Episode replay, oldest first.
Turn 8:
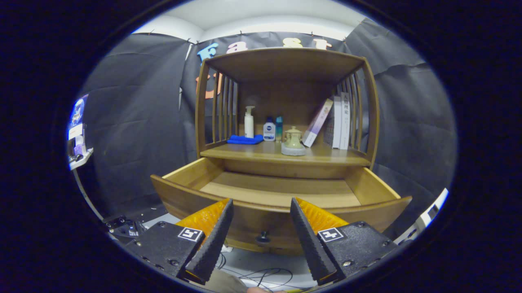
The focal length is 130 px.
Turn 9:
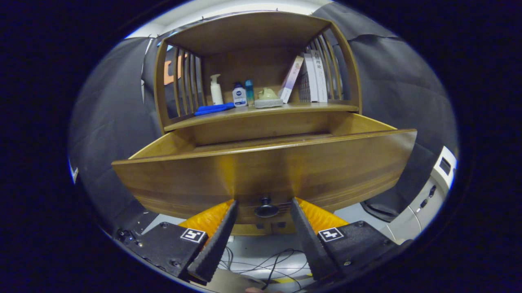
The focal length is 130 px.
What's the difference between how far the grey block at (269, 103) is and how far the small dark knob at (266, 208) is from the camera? Around 17.5 centimetres
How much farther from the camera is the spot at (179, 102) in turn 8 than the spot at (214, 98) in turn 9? 44.0 centimetres
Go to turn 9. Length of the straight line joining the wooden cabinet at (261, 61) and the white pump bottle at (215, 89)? Around 27.0 centimetres
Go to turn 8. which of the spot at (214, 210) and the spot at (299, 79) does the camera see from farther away The spot at (299, 79)
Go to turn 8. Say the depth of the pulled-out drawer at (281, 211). Around 13.8 centimetres
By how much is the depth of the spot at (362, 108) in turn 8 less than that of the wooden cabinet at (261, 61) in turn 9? 14.6 centimetres
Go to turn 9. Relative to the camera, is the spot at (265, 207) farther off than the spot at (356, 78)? No
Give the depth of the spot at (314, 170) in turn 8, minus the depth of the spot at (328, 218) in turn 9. 35.2 centimetres
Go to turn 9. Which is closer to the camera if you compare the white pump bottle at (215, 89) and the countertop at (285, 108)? The countertop
